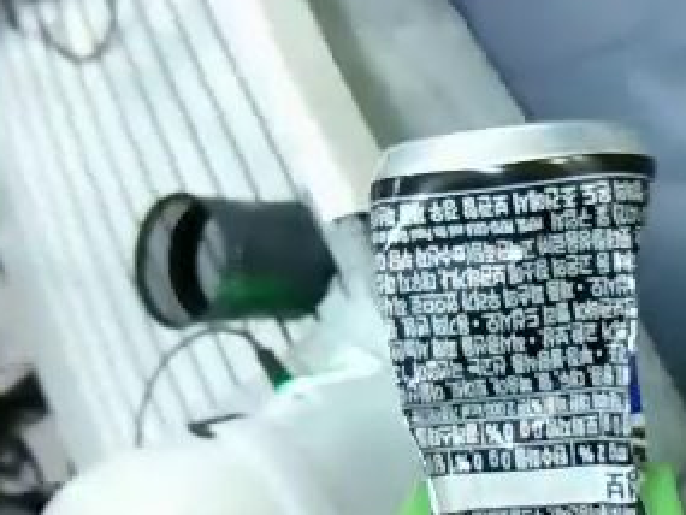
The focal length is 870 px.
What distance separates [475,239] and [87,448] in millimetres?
682

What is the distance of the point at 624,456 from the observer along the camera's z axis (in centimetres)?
13.2

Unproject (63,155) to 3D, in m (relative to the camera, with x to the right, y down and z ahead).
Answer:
(-0.252, -0.093, 0.762)

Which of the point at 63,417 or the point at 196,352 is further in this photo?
the point at 63,417

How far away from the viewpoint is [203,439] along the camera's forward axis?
381mm

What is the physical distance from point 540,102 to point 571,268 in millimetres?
202

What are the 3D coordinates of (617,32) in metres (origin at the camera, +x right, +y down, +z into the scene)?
(0.097, -0.084, 0.303)

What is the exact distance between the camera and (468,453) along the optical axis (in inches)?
5.46

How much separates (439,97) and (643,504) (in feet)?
0.71

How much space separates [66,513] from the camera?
12.64 inches

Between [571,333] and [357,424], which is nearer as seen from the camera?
[571,333]

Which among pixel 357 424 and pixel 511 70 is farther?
pixel 357 424

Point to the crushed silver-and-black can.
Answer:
[521, 417]

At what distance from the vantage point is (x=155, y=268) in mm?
538

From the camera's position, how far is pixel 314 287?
56.2 cm

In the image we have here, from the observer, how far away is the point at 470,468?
0.14 metres

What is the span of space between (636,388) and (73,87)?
70.5cm

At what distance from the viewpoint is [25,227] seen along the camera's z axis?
2.631ft
